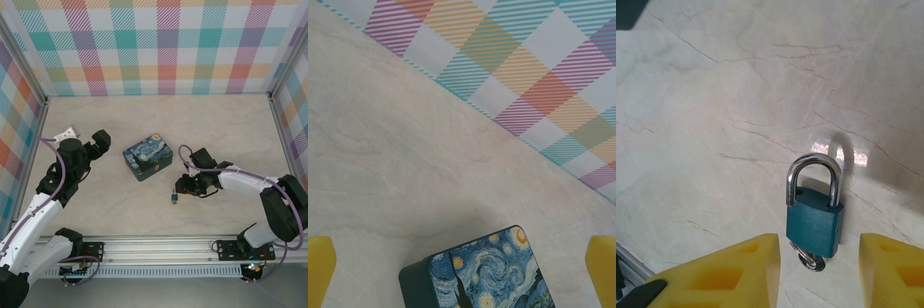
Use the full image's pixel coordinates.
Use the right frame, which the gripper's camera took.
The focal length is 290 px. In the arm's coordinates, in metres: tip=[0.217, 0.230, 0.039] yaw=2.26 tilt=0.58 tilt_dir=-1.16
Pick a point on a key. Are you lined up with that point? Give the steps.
Key: pixel (811, 261)
Spot straight below the gripper: (857, 206)
Offset right in the picture ≈ -0.019 m
Offset up in the picture ≈ -0.031 m
Picture right, in the arm's axes = (cos(yaw), sin(yaw)) = (cos(2.26), sin(2.26)) = (-0.636, 0.772)
Picture up, in the arm's axes = (-sin(yaw), cos(yaw)) = (-0.772, -0.636)
Move = offset right * picture right + offset up * picture up = -0.019 * (-0.636, 0.772) + (-0.031) * (-0.772, -0.636) = (0.036, 0.005) m
Target = tip + move = (0.217, 0.230) + (0.036, 0.005) = (0.253, 0.235) m
Distance to move = sqrt(0.036^2 + 0.005^2) = 0.036 m
Lined up (within 0.02 m)? 0.036 >= 0.02, so no
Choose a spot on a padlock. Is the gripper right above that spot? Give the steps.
Padlock: pixel (814, 216)
Spot straight below the gripper: (857, 206)
Offset right in the picture ≈ -0.014 m
Offset up in the picture ≈ -0.004 m
Picture right, in the arm's axes = (cos(yaw), sin(yaw)) = (cos(2.26), sin(2.26)) = (-0.636, 0.772)
Picture up, in the arm's axes = (-sin(yaw), cos(yaw)) = (-0.772, -0.636)
Move = offset right * picture right + offset up * picture up = -0.014 * (-0.636, 0.772) + (-0.004) * (-0.772, -0.636) = (0.012, -0.008) m
Target = tip + move = (0.217, 0.230) + (0.012, -0.008) = (0.229, 0.222) m
Distance to move = sqrt(0.012^2 + (-0.008)^2) = 0.014 m
Lined up (within 0.02 m)? 0.014 < 0.02, so yes
